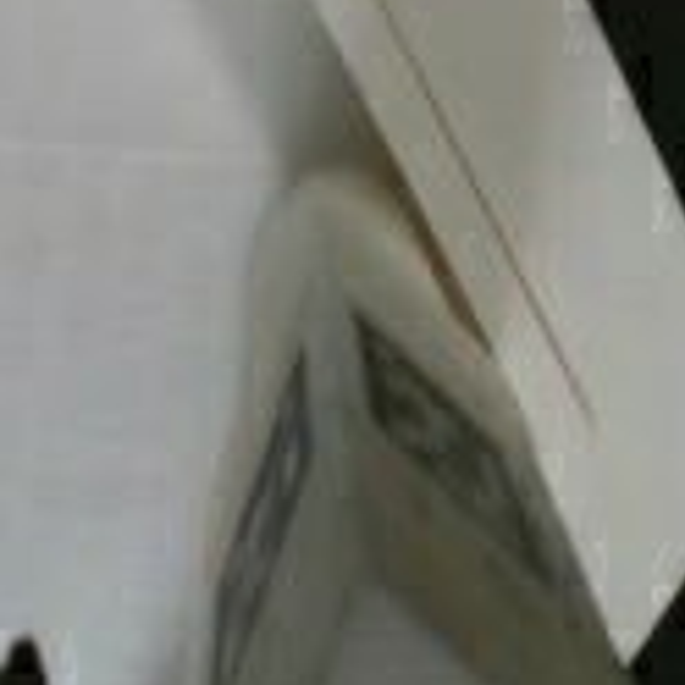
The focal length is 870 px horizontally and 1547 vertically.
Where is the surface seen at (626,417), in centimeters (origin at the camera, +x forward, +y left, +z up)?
(13.0, -4.2, -0.6)

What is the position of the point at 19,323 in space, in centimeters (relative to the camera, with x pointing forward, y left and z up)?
(14.7, 5.4, 0.2)

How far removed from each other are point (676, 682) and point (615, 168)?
0.074m

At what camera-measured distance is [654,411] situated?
13.0 cm

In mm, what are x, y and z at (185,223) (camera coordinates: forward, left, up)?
(147, 26, 11)

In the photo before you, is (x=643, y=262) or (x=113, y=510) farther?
(x=113, y=510)

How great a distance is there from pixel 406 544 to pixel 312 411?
0.018 metres

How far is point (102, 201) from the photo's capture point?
0.145 meters

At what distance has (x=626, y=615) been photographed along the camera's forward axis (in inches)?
5.31

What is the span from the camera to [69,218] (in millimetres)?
145

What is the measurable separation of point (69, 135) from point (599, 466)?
3.50 inches

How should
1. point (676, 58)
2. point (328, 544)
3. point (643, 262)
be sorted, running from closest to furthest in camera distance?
1. point (328, 544)
2. point (643, 262)
3. point (676, 58)

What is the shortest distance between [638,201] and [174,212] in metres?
0.074

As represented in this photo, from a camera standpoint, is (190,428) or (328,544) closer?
(328,544)

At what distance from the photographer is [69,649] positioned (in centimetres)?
15.8

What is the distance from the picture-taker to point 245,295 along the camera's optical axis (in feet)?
0.481

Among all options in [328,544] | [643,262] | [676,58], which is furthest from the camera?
[676,58]

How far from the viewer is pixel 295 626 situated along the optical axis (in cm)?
7.4

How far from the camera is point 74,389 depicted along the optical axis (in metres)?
0.150

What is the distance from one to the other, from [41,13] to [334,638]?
0.096m

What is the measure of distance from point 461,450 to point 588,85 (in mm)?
42

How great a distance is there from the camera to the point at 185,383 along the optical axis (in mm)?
151

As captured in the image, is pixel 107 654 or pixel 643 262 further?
pixel 107 654
